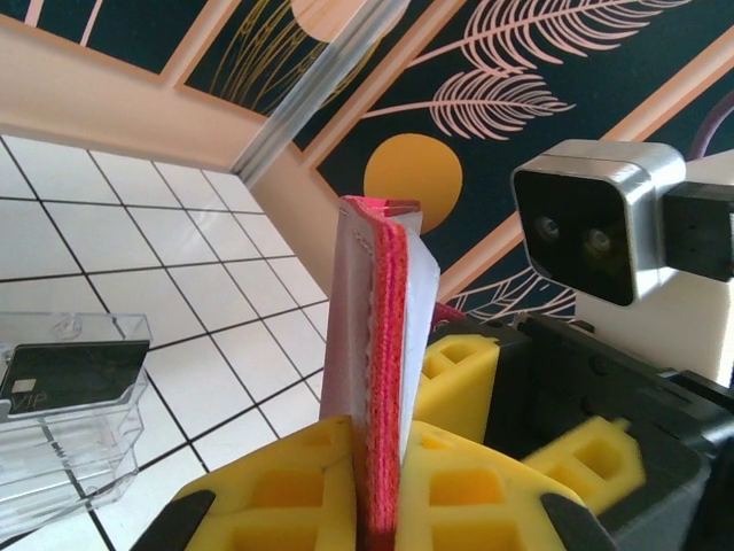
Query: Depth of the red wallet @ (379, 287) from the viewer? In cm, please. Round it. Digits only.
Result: 7
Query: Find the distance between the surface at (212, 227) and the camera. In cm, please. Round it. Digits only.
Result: 68
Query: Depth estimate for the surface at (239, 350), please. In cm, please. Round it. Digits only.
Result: 54
